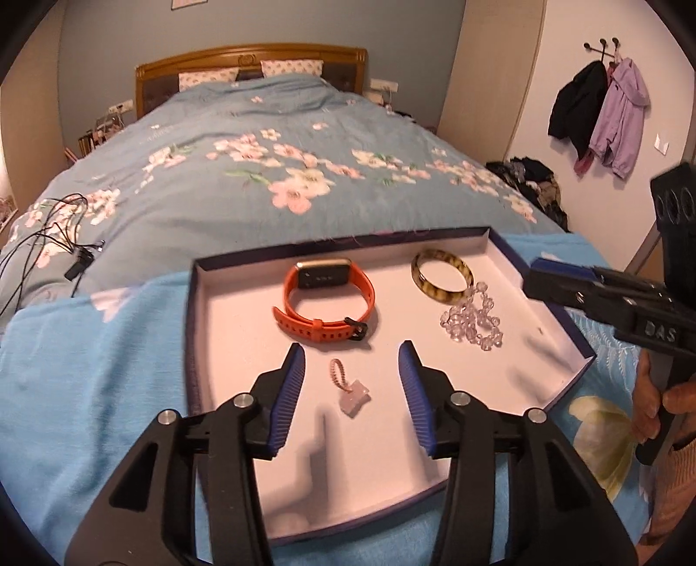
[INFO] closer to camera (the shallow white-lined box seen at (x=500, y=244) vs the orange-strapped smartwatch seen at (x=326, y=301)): the orange-strapped smartwatch
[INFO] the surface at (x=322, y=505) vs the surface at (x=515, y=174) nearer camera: the surface at (x=322, y=505)
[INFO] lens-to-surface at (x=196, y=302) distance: 164 mm
